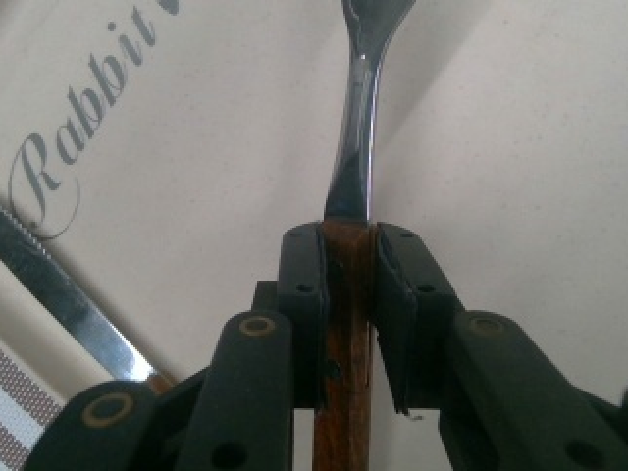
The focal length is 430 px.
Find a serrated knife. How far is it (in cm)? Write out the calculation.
Pixel: (4, 234)
Edges: (36, 295), (61, 271)
Span in pixels = √((61 - 36)² + (295 - 271)²) = 35 px
Actual span ≈ 1.3 cm
Distance = focal length · actual span / span in pixels = 430 · 1.3 / 35 = 16.0 cm
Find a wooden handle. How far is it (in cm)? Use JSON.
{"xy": [342, 418], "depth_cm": 9.6}
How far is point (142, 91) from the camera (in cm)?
14.0
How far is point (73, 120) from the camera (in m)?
0.14
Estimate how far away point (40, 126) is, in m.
0.15
